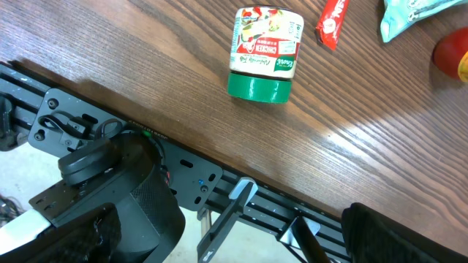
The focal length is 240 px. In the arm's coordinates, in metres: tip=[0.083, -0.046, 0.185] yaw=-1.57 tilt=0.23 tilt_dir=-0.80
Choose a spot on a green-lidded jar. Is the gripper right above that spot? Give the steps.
Green-lidded jar: pixel (268, 25)
Spot straight below the gripper: (206, 110)
Offset right in the image ~ 0.053 m
Offset up in the image ~ 0.089 m
Image right, in the arm's axes = (cos(yaw), sin(yaw)) = (cos(-1.57), sin(-1.57)) = (0.001, -1.000)
Image up, in the arm's axes = (-sin(yaw), cos(yaw)) = (1.000, 0.001)
Move = offset right * image right + offset up * image up = 0.053 * (0.001, -1.000) + 0.089 * (1.000, 0.001) = (0.089, -0.053) m
Target = tip + move = (0.083, -0.046) + (0.089, -0.053) = (0.172, -0.099) m
Distance to move = sqrt(0.089**2 + (-0.053)**2) = 0.104 m
Lined up (within 0.02 m)? 0.104 >= 0.02, so no
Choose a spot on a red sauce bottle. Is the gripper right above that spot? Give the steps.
Red sauce bottle: pixel (450, 51)
Spot straight below the gripper: (206, 110)
Offset right in the image ~ 0.298 m
Offset up in the image ~ 0.074 m
Image right, in the arm's axes = (cos(yaw), sin(yaw)) = (cos(-1.57), sin(-1.57)) = (0.001, -1.000)
Image up, in the arm's axes = (-sin(yaw), cos(yaw)) = (1.000, 0.001)
Move = offset right * image right + offset up * image up = 0.298 * (0.001, -1.000) + 0.074 * (1.000, 0.001) = (0.074, -0.298) m
Target = tip + move = (0.083, -0.046) + (0.074, -0.298) = (0.157, -0.344) m
Distance to move = sqrt(0.074**2 + (-0.298)**2) = 0.307 m
Lined up (within 0.02 m)? 0.307 >= 0.02, so no
